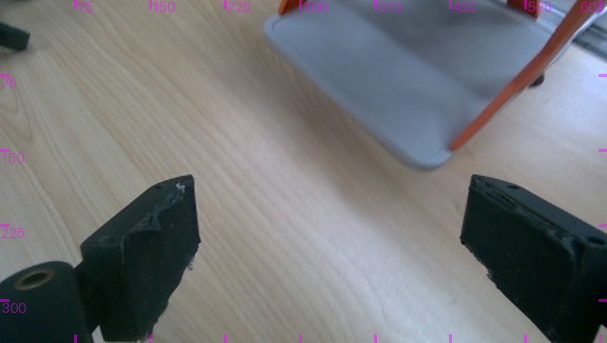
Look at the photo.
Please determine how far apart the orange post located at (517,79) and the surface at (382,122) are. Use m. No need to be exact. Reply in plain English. About 0.11 m, straight-line.
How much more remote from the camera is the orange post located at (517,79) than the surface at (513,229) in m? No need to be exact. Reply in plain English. I'd say 0.15 m.
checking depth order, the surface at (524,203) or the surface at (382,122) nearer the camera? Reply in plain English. The surface at (524,203) is closer to the camera.
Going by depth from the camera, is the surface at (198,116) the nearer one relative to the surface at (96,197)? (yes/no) No
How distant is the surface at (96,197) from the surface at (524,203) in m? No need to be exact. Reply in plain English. The distance is about 0.29 m.
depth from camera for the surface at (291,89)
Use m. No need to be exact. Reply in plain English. The camera is 0.31 m from the surface at (291,89).
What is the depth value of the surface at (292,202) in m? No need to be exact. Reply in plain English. I'd estimate 0.26 m.
